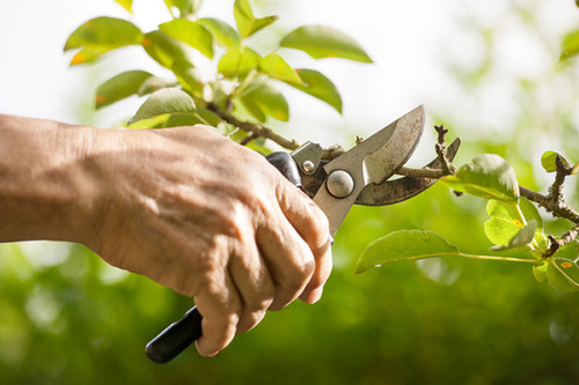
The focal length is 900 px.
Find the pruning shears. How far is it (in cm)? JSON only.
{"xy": [331, 195], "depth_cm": 50.2}
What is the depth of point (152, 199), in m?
0.427
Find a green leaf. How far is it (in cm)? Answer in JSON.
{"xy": [404, 249], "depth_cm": 46.8}
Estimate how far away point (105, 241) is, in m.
0.428
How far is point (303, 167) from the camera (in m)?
0.496
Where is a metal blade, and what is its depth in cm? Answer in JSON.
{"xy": [371, 163], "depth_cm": 49.9}
